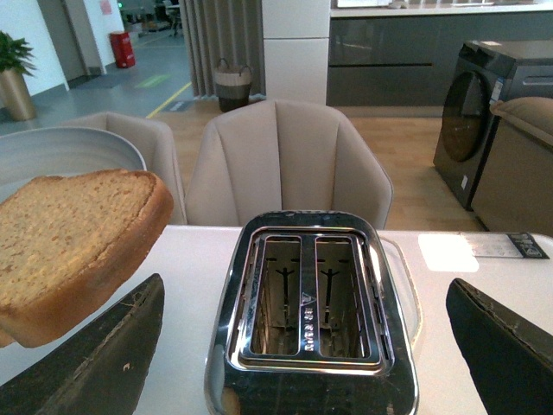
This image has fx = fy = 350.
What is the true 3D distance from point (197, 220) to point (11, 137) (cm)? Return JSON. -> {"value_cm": 50.8}
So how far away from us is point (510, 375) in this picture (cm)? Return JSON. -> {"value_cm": 7.7}
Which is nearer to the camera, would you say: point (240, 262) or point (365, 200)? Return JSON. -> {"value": "point (240, 262)"}
